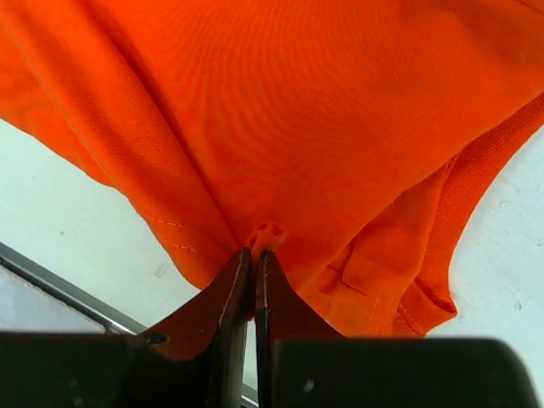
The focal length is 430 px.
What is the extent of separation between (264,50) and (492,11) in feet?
0.26

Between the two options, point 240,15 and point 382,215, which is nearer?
point 240,15

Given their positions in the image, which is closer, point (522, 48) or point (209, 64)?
point (522, 48)

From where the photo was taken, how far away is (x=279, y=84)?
16.8 cm

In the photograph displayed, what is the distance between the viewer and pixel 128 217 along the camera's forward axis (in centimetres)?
24.5

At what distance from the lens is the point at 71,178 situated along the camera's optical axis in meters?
0.24

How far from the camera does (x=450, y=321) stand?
22.2 cm

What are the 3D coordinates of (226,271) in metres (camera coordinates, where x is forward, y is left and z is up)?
(0.119, 0.013, -0.019)

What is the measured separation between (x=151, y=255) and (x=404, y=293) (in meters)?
0.15

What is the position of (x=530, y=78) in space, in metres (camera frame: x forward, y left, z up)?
(0.145, -0.089, 0.043)

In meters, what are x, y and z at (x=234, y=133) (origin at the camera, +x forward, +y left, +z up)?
(0.177, 0.016, 0.029)

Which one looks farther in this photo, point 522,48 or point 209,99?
point 209,99

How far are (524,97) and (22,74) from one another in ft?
0.67

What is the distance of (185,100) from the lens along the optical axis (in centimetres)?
17.5

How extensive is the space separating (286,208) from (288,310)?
9.0cm

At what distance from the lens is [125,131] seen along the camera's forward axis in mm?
175

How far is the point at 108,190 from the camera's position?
238 mm

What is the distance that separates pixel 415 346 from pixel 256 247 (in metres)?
0.11

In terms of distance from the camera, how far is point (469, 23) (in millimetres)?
145

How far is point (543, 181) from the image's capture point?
17.5 centimetres

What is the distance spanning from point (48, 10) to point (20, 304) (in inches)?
9.19
